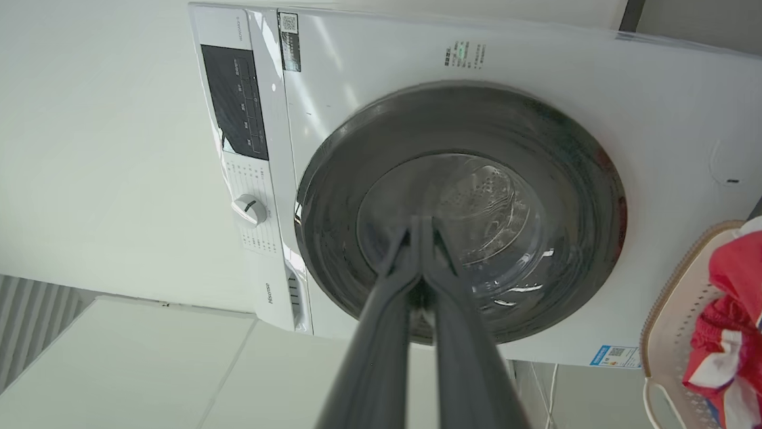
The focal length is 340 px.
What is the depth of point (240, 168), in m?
0.518
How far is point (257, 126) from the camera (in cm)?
47.3
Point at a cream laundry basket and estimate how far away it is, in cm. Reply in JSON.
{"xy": [688, 294], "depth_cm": 49.2}
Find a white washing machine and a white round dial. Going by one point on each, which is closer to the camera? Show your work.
White washing machine: pixel (583, 141), depth ≈ 40.0 cm
White round dial: pixel (248, 208), depth ≈ 53.5 cm
Compare the depths: 40.0 < 53.5
Closer to the camera: white washing machine
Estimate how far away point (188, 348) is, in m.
1.278
